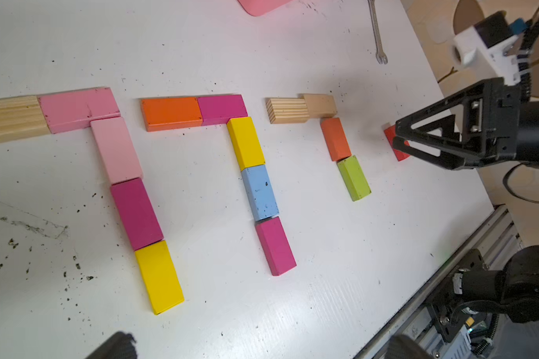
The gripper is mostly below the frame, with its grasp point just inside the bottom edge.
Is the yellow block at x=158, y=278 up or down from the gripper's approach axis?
down
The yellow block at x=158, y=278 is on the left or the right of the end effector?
left
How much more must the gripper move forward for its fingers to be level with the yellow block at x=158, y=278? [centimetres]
12.2
